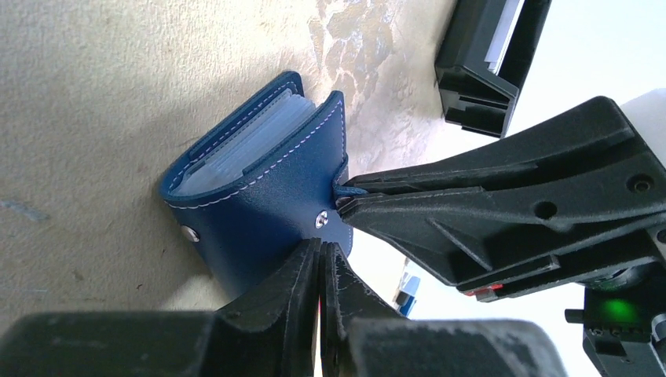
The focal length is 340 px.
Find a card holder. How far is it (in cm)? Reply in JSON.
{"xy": [246, 216], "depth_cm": 11.0}
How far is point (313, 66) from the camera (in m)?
0.15
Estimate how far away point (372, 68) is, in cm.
20.7
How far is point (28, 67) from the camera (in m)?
0.07
